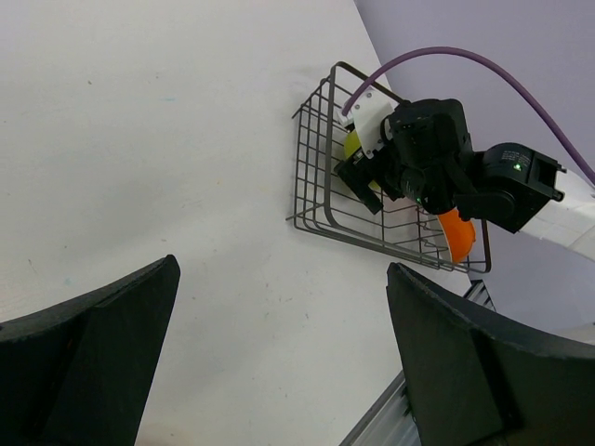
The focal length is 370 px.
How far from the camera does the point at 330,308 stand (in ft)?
1.79

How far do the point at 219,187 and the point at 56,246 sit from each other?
196 millimetres

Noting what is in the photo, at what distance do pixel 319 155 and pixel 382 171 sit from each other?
0.14m

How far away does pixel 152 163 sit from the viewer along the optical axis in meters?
0.42

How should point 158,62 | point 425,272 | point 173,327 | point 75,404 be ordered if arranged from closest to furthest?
point 75,404
point 173,327
point 158,62
point 425,272

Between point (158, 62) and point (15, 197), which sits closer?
point (15, 197)

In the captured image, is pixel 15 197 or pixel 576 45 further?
pixel 576 45

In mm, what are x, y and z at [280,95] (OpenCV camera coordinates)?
(-25, -207, 578)

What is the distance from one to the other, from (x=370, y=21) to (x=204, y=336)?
76.8 centimetres

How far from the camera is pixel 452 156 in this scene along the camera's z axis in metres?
0.37

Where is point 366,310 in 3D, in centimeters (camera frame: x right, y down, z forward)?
(11.5, 14.0, 59.3)

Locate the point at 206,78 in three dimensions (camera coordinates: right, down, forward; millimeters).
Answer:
(-123, -202, 498)

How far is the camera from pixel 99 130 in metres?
0.40

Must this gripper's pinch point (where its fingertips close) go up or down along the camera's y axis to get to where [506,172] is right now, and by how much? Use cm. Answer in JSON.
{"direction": "up", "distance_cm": 7.0}

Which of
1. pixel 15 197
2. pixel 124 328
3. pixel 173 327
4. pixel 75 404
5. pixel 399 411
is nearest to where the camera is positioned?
pixel 75 404

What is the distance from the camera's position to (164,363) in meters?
0.39

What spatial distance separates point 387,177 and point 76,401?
45.0cm

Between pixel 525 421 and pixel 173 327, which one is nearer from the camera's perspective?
pixel 525 421

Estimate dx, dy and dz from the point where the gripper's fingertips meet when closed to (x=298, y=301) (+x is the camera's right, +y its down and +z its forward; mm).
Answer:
(10, 90, 363)

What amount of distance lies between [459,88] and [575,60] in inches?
7.53

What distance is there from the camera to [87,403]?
87mm

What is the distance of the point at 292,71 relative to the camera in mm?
608

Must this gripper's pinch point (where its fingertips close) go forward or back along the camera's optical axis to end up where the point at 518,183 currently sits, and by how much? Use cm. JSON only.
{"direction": "forward", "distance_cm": 19.9}

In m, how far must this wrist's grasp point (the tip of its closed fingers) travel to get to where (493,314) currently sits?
0.08

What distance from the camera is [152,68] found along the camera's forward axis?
453mm

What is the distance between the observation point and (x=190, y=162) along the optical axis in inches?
17.94

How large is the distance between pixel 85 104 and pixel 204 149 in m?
0.14
